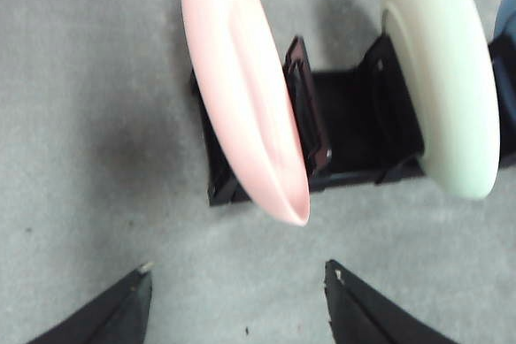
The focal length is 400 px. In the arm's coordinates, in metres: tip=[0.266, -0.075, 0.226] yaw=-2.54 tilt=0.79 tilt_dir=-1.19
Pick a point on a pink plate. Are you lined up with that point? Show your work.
Pink plate: pixel (237, 82)
Going straight down, the gripper lands at: (184, 322)
Offset right in the picture ≈ 0.003 m
Offset up in the picture ≈ 0.086 m
Picture right, in the arm's axes = (cos(yaw), sin(yaw)) = (cos(-2.54), sin(-2.54)) = (-0.824, -0.566)
Picture up, in the arm's axes = (-sin(yaw), cos(yaw)) = (0.566, -0.824)
Move = offset right × picture right + offset up × picture up = 0.003 × (-0.824, -0.566) + 0.086 × (0.566, -0.824) = (0.046, -0.073) m
Target = tip + move = (0.266, -0.075) + (0.046, -0.073) = (0.312, -0.148) m
Distance to move = √(0.046² + (-0.073)²) = 0.086 m
Lined up (within 0.02 m)? 0.086 ≥ 0.02, so no
